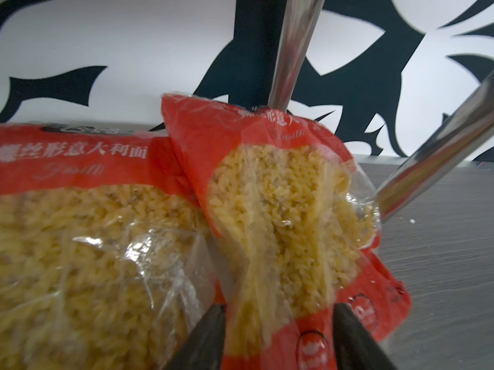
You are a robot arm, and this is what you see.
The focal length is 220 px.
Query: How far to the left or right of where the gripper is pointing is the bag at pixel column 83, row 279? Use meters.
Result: 0.091 m to the left
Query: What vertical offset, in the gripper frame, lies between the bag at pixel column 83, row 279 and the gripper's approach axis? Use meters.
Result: 0.005 m up
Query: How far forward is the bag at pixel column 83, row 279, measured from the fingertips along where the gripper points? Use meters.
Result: 0.014 m
